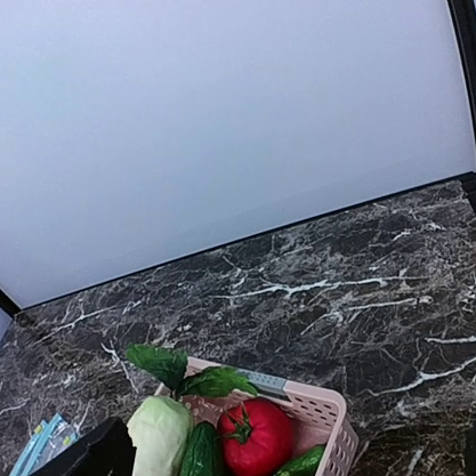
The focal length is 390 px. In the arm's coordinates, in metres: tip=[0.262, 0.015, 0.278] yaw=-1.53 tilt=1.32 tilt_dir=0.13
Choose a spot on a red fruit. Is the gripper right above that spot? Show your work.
Red fruit: at (256, 429)
Spot straight below the gripper: below the image
Offset right in the image ≈ -0.124 m
Offset up in the image ≈ 0.106 m
Image right, in the arm's axes = (cos(yaw), sin(yaw)) = (cos(-1.53), sin(-1.53)) = (0.041, -0.999)
Image up, in the arm's axes = (-sin(yaw), cos(yaw)) = (0.999, 0.041)
Move = offset right × image right + offset up × image up = -0.124 × (0.041, -0.999) + 0.106 × (0.999, 0.041) = (0.101, 0.128) m
New position = tip + move = (0.262, 0.015) + (0.101, 0.128) = (0.363, 0.143) m
Length of the move = √(0.101² + 0.128²) = 0.163 m
Lined up (within 0.02 m)? 0.163 ≥ 0.02, so no
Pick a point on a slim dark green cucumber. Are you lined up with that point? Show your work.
Slim dark green cucumber: at (202, 465)
Spot straight below the gripper: below the image
Offset right in the image ≈ -0.162 m
Offset up in the image ≈ 0.066 m
Image right, in the arm's axes = (cos(yaw), sin(yaw)) = (cos(-1.53), sin(-1.53)) = (0.041, -0.999)
Image up, in the arm's axes = (-sin(yaw), cos(yaw)) = (0.999, 0.041)
Move = offset right × image right + offset up × image up = -0.162 × (0.041, -0.999) + 0.066 × (0.999, 0.041) = (0.059, 0.165) m
New position = tip + move = (0.262, 0.015) + (0.059, 0.165) = (0.321, 0.180) m
Length of the move = √(0.059² + 0.165²) = 0.175 m
Lined up (within 0.02 m)? 0.175 ≥ 0.02, so no
